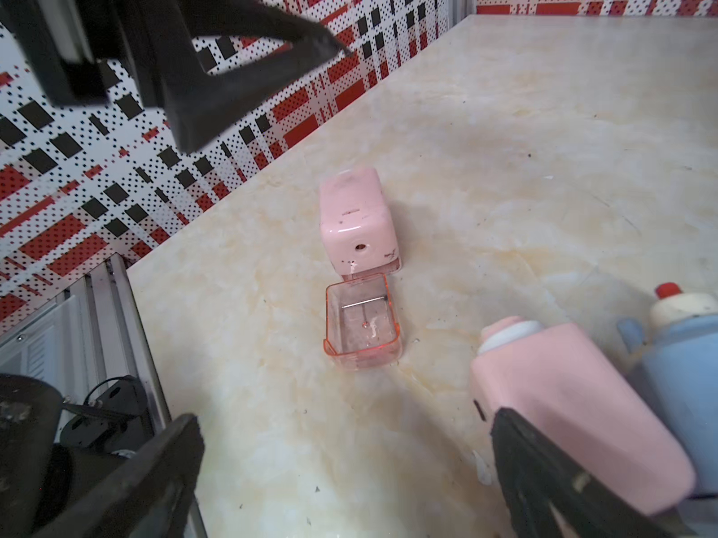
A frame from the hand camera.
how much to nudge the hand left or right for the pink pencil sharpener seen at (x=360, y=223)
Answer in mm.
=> 10 right
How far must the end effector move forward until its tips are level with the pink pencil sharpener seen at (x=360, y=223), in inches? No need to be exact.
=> 6
